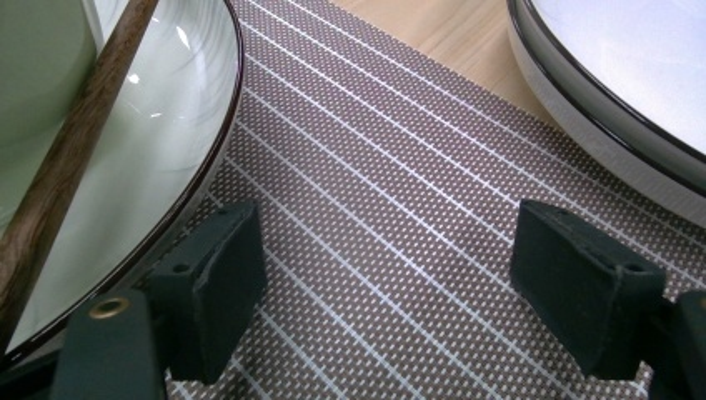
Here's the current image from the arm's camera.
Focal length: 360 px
Give the depth of the spot at pixel (65, 200) relative to the camera. Report lengths in centimetres. Format: JSON Answer: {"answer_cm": 7.4}
Give me the depth of the spot at pixel (458, 362). Report lengths in centimetres. Format: JSON Answer: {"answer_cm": 9.3}
Depth reading at the spot at pixel (90, 37) (centimetres)? Format: JSON Answer: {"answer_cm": 9.0}
Nearer to camera: the spot at pixel (403, 19), or the spot at pixel (460, 94)? Format: JSON Answer: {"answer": "spot at pixel (460, 94)"}
dist the spot at pixel (90, 37) to the spot at pixel (388, 114) (centimetres)? Format: JSON Answer: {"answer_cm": 9.2}
Work out how far the spot at pixel (492, 22) is from the camera's viewpoint. Report lengths in centimetres. Format: JSON Answer: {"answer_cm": 16.3}
Tell me the distance from the viewpoint to the spot at pixel (388, 114). Report lengths in centimetres. Format: JSON Answer: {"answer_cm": 13.5}
